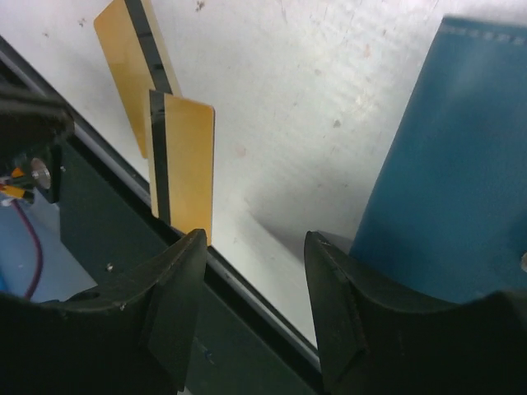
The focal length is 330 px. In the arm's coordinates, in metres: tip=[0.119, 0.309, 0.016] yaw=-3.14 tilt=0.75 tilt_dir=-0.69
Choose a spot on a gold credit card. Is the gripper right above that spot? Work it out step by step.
Gold credit card: pixel (179, 123)
Where the gripper would land: (274, 223)
Error right in the picture ≈ -0.063 m
Error up in the picture ≈ 0.042 m
Picture right, in the arm's axes = (cos(yaw), sin(yaw)) = (cos(-3.14), sin(-3.14)) = (-1.000, -0.002)
Picture up, in the arm's axes = (-sin(yaw), cos(yaw)) = (0.002, -1.000)
Move = error right * picture right + error up * picture up = -0.063 * (-1.000, -0.002) + 0.042 * (0.002, -1.000) = (0.063, -0.042) m
New position = tip + move = (0.119, 0.309) + (0.063, -0.042) = (0.182, 0.267) m
Distance to move = sqrt(0.063^2 + (-0.042)^2) = 0.076 m
Lined up (within 0.02 m)? 0.076 >= 0.02, so no
